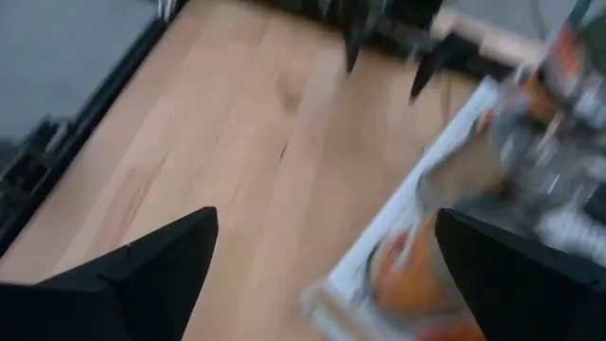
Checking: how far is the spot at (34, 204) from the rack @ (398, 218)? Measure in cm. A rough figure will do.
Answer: Around 37 centimetres
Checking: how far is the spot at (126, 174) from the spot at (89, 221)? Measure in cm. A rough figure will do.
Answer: Around 6 centimetres
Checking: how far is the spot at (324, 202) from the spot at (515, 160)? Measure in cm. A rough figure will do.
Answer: Around 23 centimetres
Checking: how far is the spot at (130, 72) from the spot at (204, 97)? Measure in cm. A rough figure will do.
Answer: Around 11 centimetres
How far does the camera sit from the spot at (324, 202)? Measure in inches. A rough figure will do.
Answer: Around 16 inches
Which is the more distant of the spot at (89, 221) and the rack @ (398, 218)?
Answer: The spot at (89, 221)
